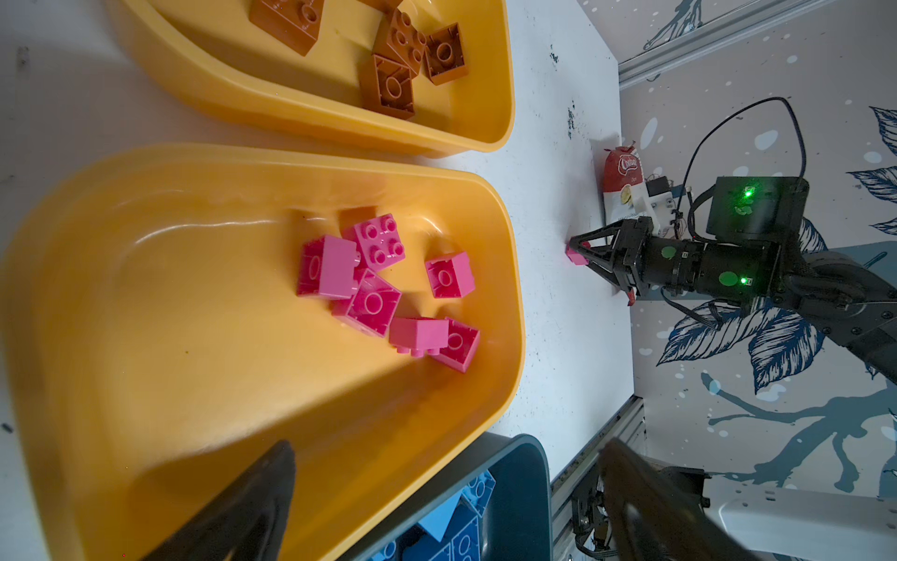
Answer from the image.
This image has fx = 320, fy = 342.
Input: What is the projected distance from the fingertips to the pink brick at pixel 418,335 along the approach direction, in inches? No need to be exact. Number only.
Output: 4
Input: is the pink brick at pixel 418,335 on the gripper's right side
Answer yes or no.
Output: no
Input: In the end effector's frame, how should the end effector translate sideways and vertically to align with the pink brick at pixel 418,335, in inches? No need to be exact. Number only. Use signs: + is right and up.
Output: (-1, -2)
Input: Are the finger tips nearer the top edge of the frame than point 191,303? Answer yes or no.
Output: no
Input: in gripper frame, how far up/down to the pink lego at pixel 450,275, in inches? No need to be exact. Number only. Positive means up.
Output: -1
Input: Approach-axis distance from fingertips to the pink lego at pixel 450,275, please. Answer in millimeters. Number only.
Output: 165
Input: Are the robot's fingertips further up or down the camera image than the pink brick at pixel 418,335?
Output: down
